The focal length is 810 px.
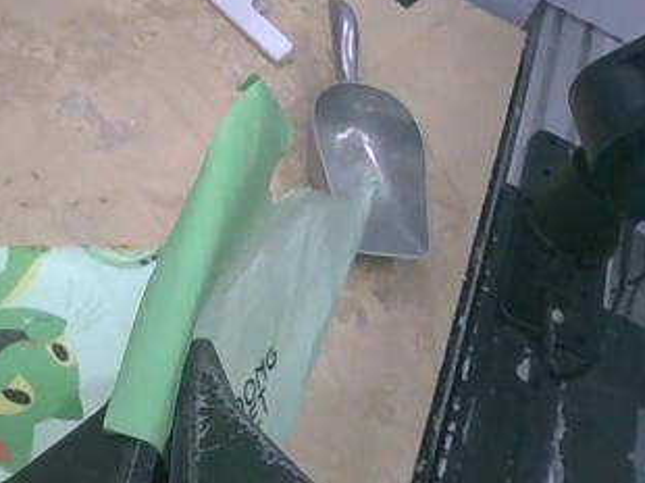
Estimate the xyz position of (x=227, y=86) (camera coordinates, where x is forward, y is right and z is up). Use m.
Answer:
(0.578, -0.069, 0.112)

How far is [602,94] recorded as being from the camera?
50.6cm

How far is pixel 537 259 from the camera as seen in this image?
22.53 inches

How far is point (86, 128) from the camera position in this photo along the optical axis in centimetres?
50.6

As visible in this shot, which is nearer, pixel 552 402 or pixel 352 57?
pixel 552 402

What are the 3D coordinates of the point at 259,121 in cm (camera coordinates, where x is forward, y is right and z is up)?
(15.7, -1.3, 2.3)

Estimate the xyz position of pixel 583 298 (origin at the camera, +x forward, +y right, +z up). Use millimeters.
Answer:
(564, 172, -38)

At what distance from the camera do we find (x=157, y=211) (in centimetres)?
48.7

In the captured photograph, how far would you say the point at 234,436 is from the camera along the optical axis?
0.319 feet

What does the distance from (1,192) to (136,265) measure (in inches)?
7.06

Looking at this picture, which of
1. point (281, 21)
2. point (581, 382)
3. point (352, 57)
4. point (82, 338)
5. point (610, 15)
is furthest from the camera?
point (610, 15)

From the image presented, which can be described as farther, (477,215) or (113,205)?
(477,215)

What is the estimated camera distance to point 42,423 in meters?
0.275

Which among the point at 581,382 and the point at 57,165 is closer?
the point at 57,165

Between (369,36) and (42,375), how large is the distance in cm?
47.0

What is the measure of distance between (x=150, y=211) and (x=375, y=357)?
0.525ft

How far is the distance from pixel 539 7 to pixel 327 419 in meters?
0.515

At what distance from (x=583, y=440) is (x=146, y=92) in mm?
352

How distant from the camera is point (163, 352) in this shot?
119mm

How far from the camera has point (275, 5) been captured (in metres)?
0.657

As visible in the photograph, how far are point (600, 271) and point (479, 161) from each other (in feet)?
0.389

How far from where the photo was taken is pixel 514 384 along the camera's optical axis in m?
0.509

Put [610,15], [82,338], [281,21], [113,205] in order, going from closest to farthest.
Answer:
[82,338] < [113,205] < [281,21] < [610,15]
